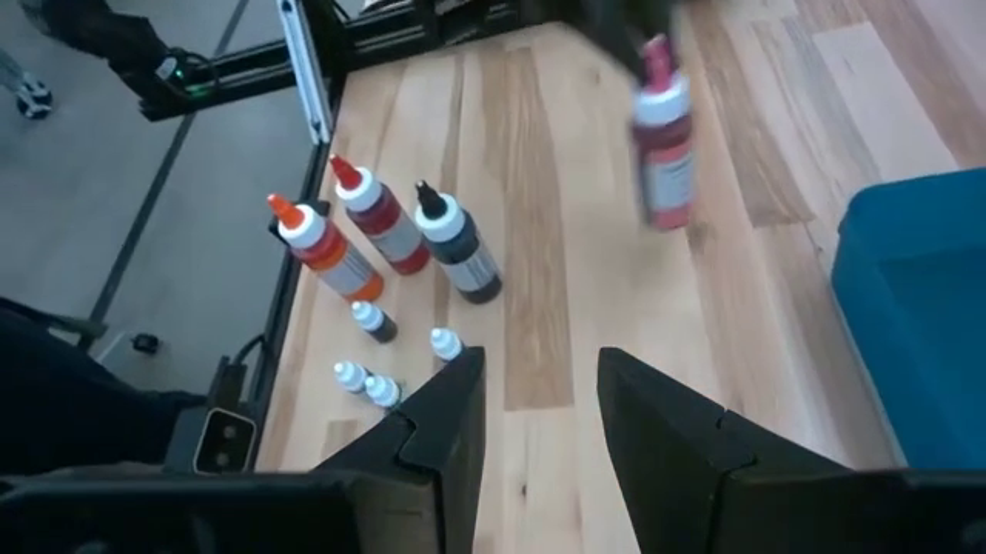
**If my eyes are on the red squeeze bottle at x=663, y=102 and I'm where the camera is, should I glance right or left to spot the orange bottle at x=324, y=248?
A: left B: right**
A

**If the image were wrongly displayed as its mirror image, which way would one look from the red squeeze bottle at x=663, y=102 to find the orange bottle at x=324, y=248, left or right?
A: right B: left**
A

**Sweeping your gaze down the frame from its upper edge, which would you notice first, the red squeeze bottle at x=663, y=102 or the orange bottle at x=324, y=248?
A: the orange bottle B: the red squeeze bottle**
B

